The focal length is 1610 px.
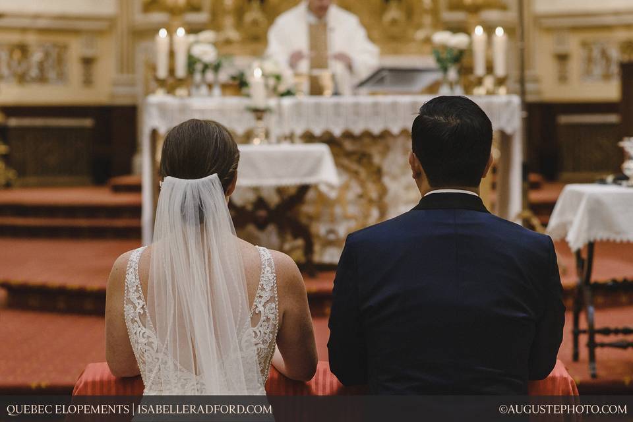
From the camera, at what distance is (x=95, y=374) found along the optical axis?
431 centimetres

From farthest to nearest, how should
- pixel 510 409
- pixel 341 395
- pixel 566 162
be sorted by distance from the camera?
pixel 566 162
pixel 341 395
pixel 510 409

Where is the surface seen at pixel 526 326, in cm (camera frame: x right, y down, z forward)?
(48, 26, 367)

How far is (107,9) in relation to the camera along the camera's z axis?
2125 cm

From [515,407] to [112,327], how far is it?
1109mm

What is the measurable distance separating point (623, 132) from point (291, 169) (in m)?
6.96

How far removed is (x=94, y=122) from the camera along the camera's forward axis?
21141 millimetres

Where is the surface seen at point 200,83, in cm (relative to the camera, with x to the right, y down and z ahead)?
(-96, -105, 1328)

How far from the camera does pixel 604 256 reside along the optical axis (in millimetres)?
13648

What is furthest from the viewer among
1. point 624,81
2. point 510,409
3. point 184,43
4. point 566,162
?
point 566,162

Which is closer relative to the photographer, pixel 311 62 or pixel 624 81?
pixel 311 62

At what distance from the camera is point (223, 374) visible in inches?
155

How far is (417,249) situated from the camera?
361 cm

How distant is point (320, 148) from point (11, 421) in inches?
141

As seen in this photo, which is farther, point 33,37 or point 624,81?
point 33,37

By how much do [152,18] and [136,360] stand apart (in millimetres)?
16783

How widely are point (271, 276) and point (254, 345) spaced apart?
18 cm

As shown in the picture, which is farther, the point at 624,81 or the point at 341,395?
the point at 624,81

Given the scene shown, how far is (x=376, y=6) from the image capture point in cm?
2086

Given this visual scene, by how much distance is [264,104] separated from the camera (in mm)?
11539

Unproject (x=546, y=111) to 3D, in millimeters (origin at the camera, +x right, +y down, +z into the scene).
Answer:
(2973, -1292, 20812)

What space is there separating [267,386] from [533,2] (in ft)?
56.7

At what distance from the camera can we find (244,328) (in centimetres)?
402
